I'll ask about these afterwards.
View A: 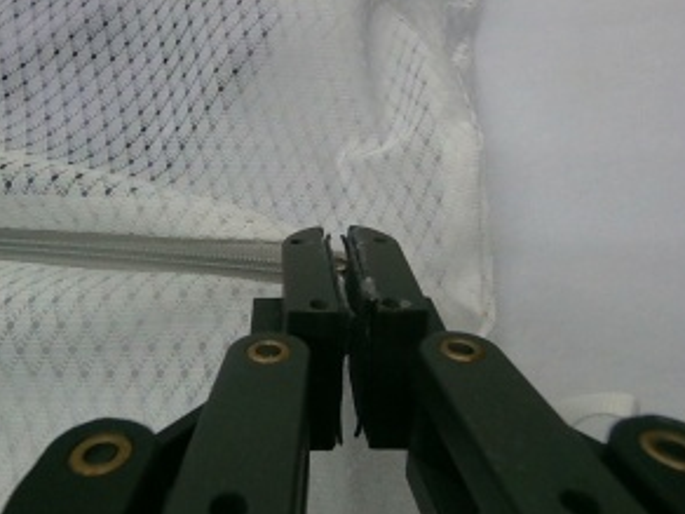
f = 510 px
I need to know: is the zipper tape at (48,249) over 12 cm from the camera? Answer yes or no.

yes

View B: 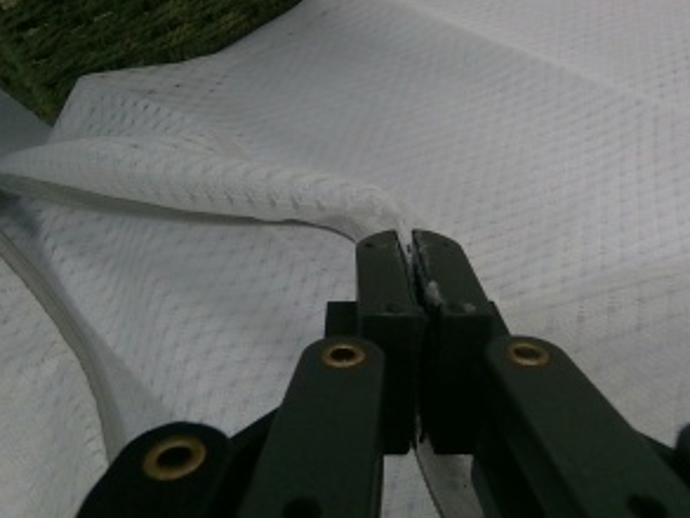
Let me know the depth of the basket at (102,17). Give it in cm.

22.6 cm

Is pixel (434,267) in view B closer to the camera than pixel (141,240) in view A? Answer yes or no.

yes

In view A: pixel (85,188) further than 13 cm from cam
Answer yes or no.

yes

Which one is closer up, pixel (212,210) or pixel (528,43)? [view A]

pixel (212,210)

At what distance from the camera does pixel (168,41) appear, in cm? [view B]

25.1 cm

